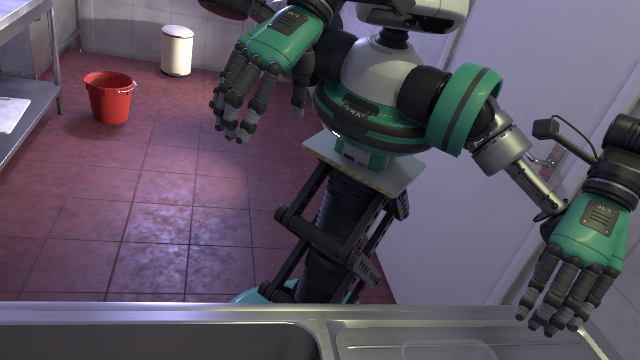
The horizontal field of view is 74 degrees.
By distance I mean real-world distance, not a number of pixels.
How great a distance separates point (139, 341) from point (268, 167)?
214.8 cm

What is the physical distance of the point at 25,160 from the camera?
2.29 m

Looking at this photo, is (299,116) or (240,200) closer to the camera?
(299,116)

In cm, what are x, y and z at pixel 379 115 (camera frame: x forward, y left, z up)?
(93.9, -13.0, 14.1)

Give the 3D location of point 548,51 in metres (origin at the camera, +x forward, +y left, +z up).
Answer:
(1.263, -0.672, 0.378)

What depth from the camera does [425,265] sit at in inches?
71.34

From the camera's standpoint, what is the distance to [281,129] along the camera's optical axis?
128.95 inches

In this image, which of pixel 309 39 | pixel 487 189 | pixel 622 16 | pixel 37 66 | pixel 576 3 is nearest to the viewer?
pixel 309 39

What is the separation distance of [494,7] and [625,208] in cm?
123.2

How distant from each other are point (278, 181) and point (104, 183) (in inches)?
38.18

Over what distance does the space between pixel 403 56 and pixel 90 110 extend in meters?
2.61

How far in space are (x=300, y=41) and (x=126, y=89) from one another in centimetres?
254.4

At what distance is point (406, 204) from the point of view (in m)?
1.25

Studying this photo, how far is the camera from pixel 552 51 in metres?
1.25

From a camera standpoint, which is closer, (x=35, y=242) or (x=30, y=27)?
(x=35, y=242)

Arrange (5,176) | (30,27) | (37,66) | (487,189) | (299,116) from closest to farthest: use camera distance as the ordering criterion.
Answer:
(299,116) < (487,189) < (5,176) < (30,27) < (37,66)

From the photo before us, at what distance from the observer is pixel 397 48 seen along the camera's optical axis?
0.90 meters

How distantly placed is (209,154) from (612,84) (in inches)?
87.26

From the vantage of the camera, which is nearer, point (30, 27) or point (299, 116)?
point (299, 116)

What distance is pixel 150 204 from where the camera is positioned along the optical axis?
7.295 ft

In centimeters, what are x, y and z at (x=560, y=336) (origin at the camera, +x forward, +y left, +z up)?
(83.1, -46.5, -30.3)

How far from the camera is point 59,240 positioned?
1.89 meters

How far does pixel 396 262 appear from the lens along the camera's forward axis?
6.779 ft
